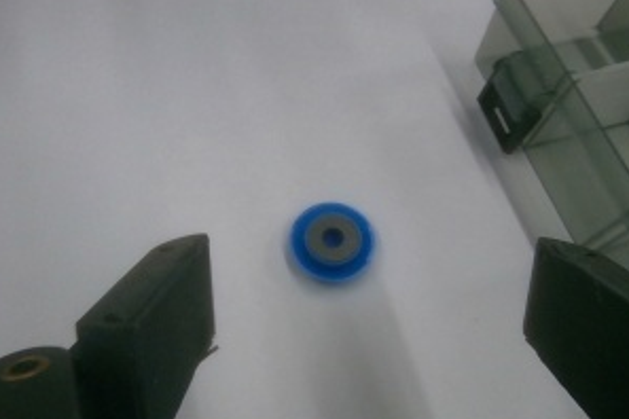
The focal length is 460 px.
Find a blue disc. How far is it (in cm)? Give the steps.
Pixel: (333, 240)
Opposite edges: (291, 243), (373, 243)
Span in pixels = 373 - 291 = 82 px
Physical span ≈ 2.8 cm
Depth = focal length * physical span / span in pixels = 460 * 2.8 / 82 = 15.7 cm
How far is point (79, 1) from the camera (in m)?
0.200
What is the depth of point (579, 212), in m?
0.160
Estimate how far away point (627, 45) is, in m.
0.195
